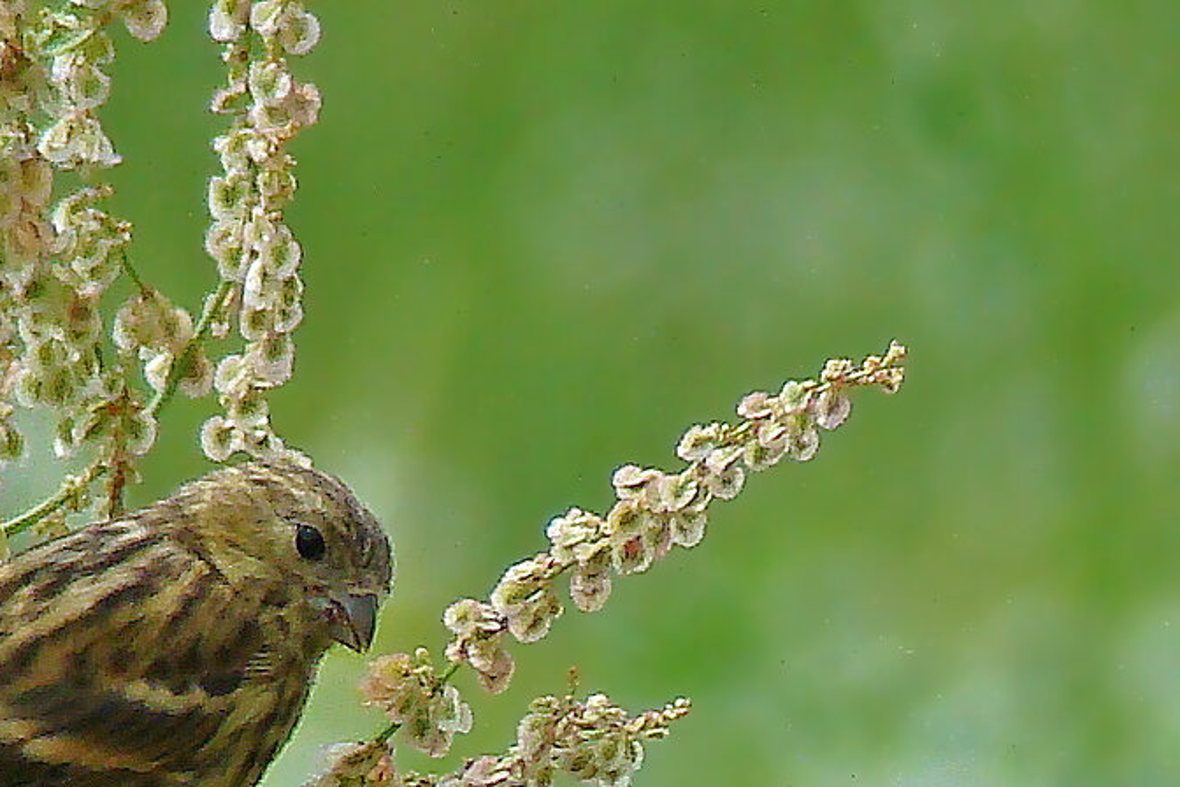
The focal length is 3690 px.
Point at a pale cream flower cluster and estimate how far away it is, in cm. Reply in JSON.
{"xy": [657, 510], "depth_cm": 34.7}
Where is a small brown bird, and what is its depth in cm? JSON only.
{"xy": [16, 729], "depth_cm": 40.2}
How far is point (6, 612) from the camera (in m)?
0.409
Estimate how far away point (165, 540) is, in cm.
45.6
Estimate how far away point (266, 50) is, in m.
0.365
